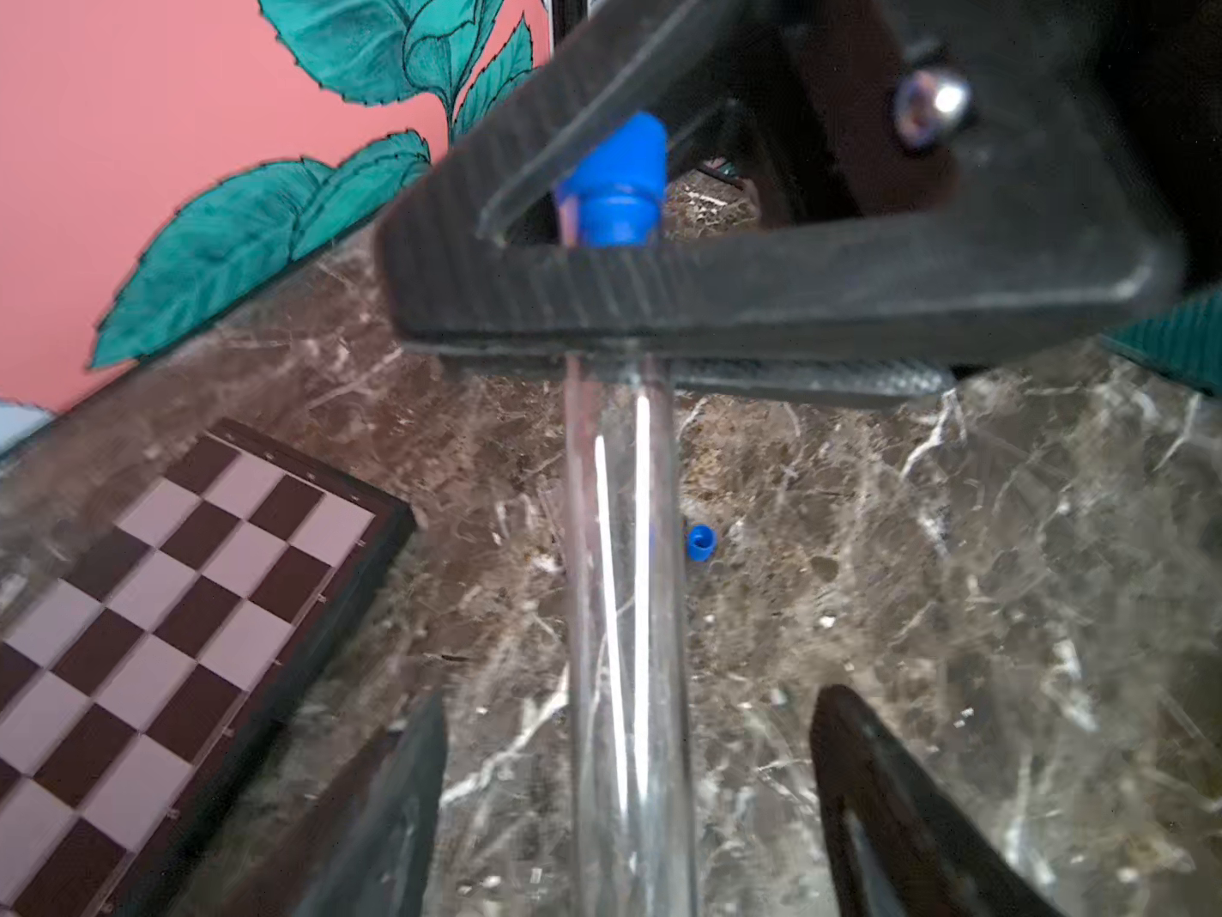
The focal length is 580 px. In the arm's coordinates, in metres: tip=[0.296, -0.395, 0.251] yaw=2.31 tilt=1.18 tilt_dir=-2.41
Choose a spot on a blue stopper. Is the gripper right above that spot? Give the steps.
Blue stopper: at (620, 181)
Going straight down, the gripper lands at: (604, 843)
Offset right in the picture ≈ -0.002 m
Offset up in the picture ≈ 0.052 m
Picture right, in the arm's axes = (cos(yaw), sin(yaw)) = (cos(2.31), sin(2.31)) = (-0.674, 0.739)
Picture up, in the arm's axes = (-sin(yaw), cos(yaw)) = (-0.739, -0.674)
Move = offset right × picture right + offset up × picture up = -0.002 × (-0.674, 0.739) + 0.052 × (-0.739, -0.674) = (-0.037, -0.037) m
Goal = tip + move = (0.296, -0.395) + (-0.037, -0.037) = (0.259, -0.432) m
Distance to move = √((-0.037)² + (-0.037)²) = 0.052 m
Lined up (within 0.02 m)? 0.052 ≥ 0.02, so no
